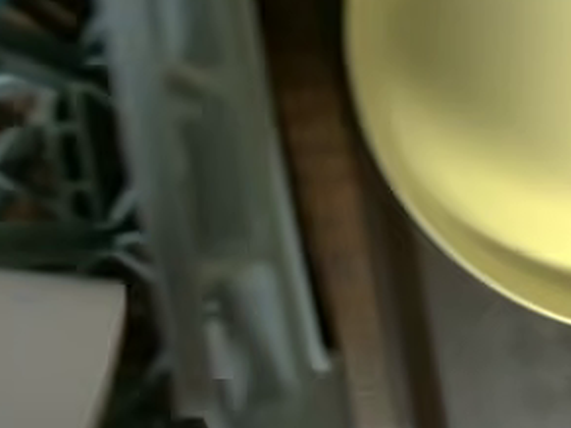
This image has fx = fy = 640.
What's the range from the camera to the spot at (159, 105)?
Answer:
Roughly 0.116 m.
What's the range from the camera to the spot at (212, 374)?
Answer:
0.116 m.
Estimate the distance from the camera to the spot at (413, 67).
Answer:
It's about 0.200 m away.
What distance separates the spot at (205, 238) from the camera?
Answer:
It's about 0.124 m away.
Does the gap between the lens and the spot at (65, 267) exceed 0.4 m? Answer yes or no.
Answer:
No.
